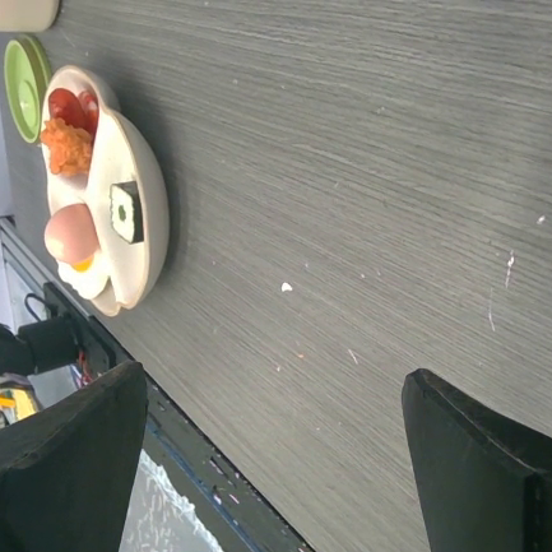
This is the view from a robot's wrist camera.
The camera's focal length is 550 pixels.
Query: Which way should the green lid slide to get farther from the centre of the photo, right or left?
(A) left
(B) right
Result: A
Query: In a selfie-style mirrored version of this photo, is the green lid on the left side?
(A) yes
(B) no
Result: B
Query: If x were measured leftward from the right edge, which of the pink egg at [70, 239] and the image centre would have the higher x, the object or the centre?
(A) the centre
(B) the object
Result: B
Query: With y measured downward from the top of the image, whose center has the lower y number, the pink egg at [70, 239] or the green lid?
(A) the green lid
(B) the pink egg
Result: A
